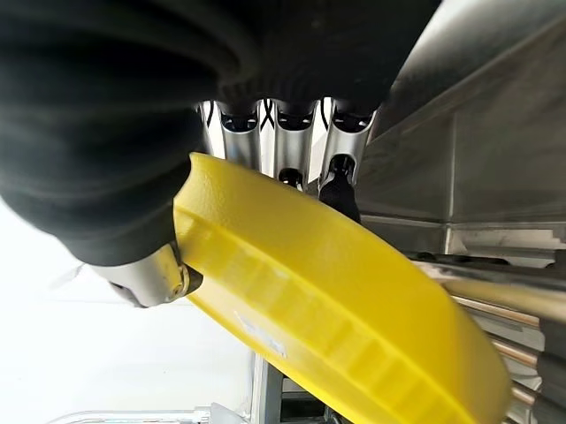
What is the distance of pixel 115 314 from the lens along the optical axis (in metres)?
0.45

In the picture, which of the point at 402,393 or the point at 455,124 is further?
the point at 455,124

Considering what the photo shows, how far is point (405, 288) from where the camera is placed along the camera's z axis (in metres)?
0.09

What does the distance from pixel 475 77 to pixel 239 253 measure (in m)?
0.10

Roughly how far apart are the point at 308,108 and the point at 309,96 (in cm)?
2.1

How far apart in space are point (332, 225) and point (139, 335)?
0.47 metres

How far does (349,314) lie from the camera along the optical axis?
0.08 meters

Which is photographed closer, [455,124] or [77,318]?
[455,124]

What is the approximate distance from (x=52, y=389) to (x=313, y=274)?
21.99 inches

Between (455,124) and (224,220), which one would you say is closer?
(224,220)

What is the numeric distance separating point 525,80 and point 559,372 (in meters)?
0.11

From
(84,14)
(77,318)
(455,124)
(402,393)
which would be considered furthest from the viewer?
(77,318)

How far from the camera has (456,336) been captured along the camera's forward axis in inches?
3.56

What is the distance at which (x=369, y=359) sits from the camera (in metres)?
0.08

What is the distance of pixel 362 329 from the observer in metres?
0.08

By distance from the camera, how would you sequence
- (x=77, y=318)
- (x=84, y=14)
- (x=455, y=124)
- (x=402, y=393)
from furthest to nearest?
(x=77, y=318), (x=455, y=124), (x=402, y=393), (x=84, y=14)

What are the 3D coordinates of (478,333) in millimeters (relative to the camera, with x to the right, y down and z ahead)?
(72, 37, 96)

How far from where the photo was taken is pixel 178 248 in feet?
0.31

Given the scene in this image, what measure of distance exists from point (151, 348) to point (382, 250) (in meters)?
0.47

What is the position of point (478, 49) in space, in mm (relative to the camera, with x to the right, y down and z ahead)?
(67, -57, 89)

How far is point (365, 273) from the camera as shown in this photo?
8.6 centimetres

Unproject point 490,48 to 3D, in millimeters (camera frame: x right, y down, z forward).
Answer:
(69, -56, 87)

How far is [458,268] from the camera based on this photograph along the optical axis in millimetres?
124
